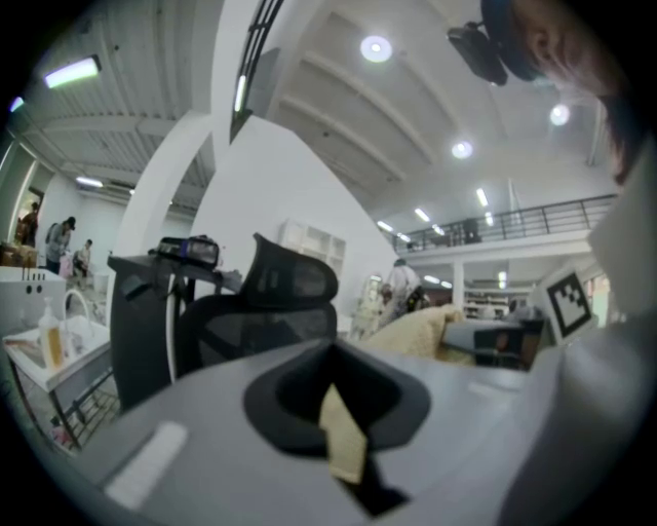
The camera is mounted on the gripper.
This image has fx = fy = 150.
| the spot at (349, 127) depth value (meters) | 4.0 |
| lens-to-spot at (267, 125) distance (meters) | 2.0 |
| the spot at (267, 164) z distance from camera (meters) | 2.0 |
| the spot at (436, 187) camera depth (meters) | 4.6 |
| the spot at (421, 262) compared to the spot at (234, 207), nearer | spot at (234, 207) |
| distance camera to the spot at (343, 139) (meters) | 4.3 |
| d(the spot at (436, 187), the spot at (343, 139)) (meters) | 3.7 |
